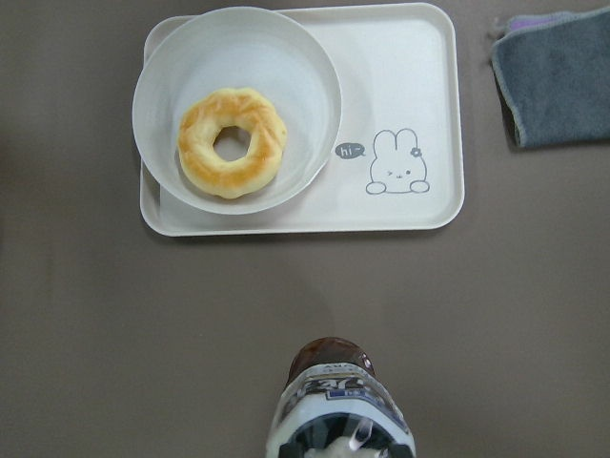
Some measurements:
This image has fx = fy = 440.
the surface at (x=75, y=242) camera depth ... 43.9 cm
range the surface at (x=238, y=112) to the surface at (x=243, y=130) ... 2.3 cm
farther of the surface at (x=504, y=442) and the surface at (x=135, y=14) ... the surface at (x=135, y=14)
